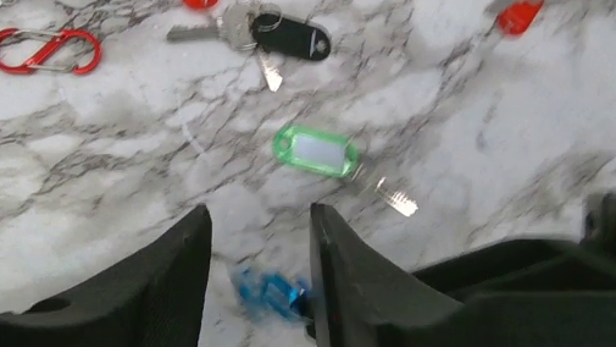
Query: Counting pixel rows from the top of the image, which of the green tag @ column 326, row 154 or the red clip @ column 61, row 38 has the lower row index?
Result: The red clip.
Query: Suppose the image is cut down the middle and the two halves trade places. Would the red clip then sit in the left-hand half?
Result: No.
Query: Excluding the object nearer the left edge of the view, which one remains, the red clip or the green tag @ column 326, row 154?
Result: The green tag.
